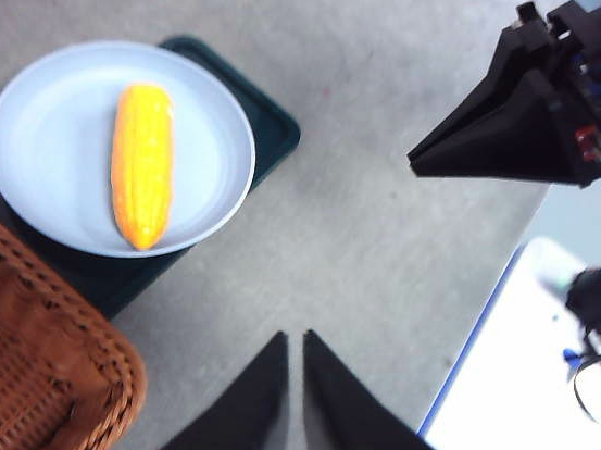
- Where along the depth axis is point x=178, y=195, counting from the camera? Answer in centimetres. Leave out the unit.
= 42.1
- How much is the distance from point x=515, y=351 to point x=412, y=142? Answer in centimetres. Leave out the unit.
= 23.1
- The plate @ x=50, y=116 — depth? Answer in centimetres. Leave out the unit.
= 41.8
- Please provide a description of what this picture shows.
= The picture shows a yellow corn cob on a pale plate resting on a dark green tray-like object, with part of a brown woven basket at the lower left, all on a grey surface, and dark gripper parts visible at the right and bottom edges.
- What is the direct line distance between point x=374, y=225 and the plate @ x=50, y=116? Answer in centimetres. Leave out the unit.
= 30.1
